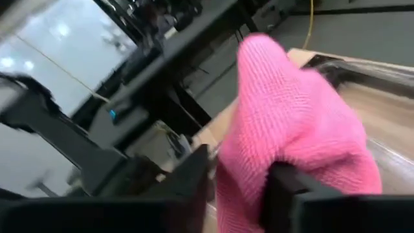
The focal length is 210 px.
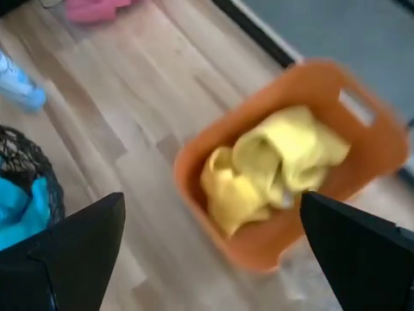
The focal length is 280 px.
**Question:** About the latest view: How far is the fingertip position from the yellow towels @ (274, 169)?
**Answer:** 12.2 in

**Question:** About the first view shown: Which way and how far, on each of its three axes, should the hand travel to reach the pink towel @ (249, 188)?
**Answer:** right by 0.2 in / down by 0.1 in / back by 1.0 in

